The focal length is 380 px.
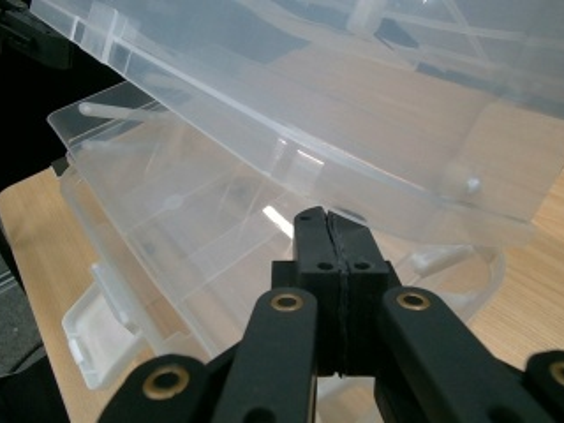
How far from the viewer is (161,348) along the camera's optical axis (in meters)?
0.208

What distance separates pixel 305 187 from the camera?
0.111 m

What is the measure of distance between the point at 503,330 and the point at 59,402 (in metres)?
0.380

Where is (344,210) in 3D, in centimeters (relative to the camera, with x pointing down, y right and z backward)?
(0.0, 1.7, -10.4)

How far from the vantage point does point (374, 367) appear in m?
0.079

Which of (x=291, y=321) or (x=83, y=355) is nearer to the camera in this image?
(x=291, y=321)

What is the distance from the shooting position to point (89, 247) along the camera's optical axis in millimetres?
419

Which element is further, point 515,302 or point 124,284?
point 515,302

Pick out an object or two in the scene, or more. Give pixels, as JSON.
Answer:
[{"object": "lid", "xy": [379, 106]}]

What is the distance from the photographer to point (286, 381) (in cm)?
5.2

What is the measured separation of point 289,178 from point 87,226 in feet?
0.774

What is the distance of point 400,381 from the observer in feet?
0.222

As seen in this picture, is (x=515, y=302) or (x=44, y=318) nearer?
(x=515, y=302)

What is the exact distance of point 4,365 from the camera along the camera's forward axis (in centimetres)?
104.6

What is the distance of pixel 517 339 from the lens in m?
0.278

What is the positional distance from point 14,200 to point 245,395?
568 millimetres

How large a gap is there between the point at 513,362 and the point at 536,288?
0.073 m

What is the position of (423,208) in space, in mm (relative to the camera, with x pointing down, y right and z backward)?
(-1, 34, -91)
